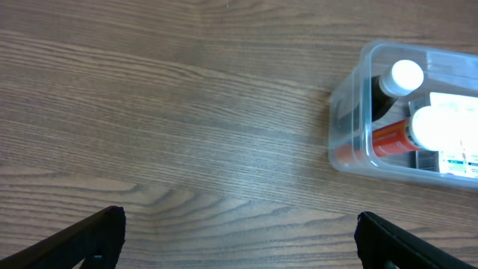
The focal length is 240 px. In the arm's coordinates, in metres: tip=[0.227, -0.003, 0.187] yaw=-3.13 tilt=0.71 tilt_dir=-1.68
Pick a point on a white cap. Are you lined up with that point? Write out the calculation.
White cap: at (402, 78)
Going straight down, the gripper lands at: (221, 204)
Gap right in the picture ≈ 0.152 m
Gap up in the picture ≈ 0.112 m
Picture right, in the arm's axes = (cos(yaw), sin(yaw)) = (cos(-3.13), sin(-3.13)) = (-1.000, -0.012)
Picture up, in the arm's axes = (-sin(yaw), cos(yaw)) = (0.012, -1.000)
Move = gap right · picture right + gap up · picture up = 0.152 · (-1.000, -0.012) + 0.112 · (0.012, -1.000) = (-0.151, -0.114) m
New position = tip + move = (0.227, -0.003) + (-0.151, -0.114) = (0.076, -0.117) m
Distance to move = √((-0.151)² + (-0.114)²) = 0.189 m
Lined up (within 0.02 m)? 0.189 ≥ 0.02, so no
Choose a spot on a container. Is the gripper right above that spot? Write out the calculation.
Container: at (449, 66)
Going straight down, the gripper lands at: (221, 204)
Gap right in the picture ≈ 0.238 m
Gap up in the picture ≈ 0.147 m
Picture right, in the arm's axes = (cos(yaw), sin(yaw)) = (cos(-3.13), sin(-3.13)) = (-1.000, -0.012)
Picture up, in the arm's axes = (-sin(yaw), cos(yaw)) = (0.012, -1.000)
Move = gap right · picture right + gap up · picture up = 0.238 · (-1.000, -0.012) + 0.147 · (0.012, -1.000) = (-0.236, -0.150) m
New position = tip + move = (0.227, -0.003) + (-0.236, -0.150) = (-0.009, -0.153) m
Distance to move = √((-0.236)² + (-0.150)²) = 0.280 m
Lined up (within 0.02 m)? 0.280 ≥ 0.02, so no
